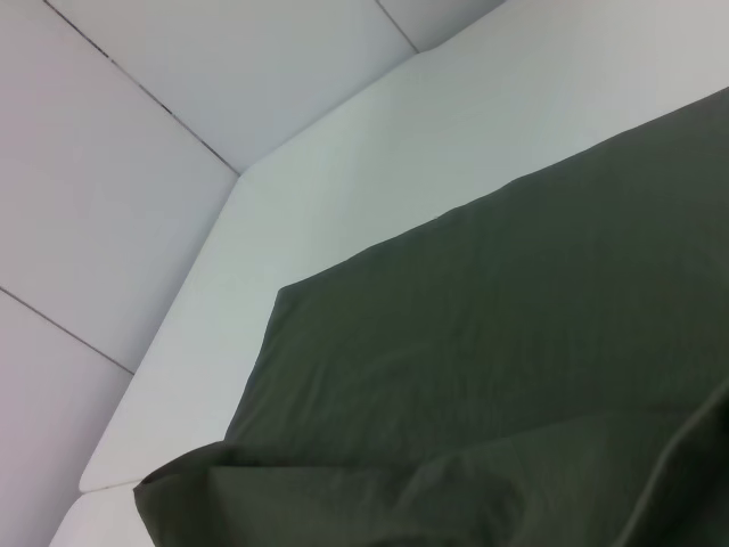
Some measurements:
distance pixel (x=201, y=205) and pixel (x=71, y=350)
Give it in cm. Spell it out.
thirty centimetres
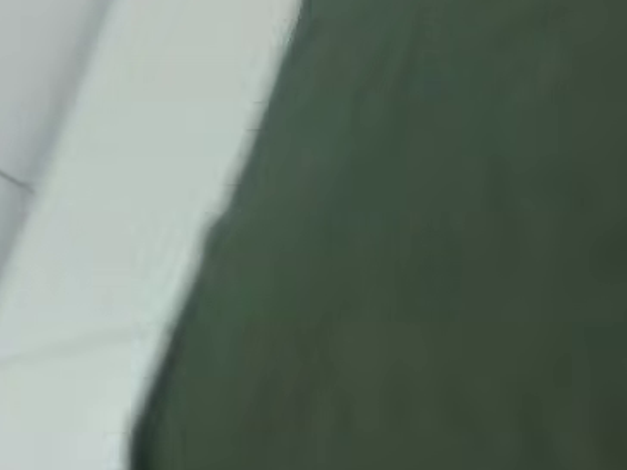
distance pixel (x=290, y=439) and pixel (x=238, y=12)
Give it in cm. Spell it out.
thirty-eight centimetres
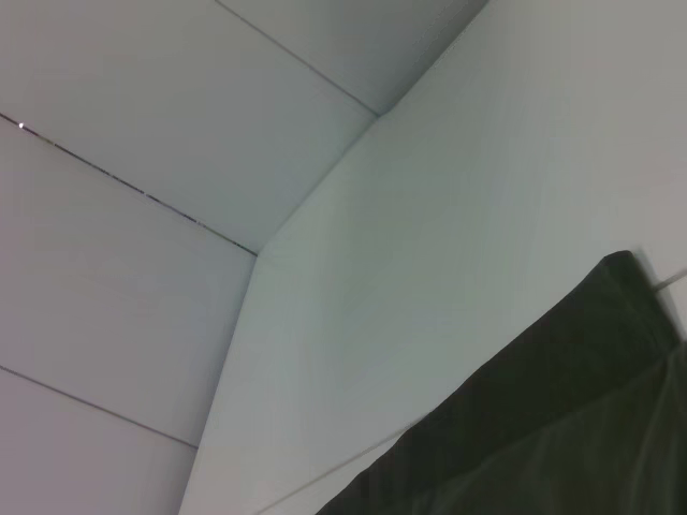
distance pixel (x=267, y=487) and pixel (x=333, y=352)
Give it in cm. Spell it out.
sixteen centimetres
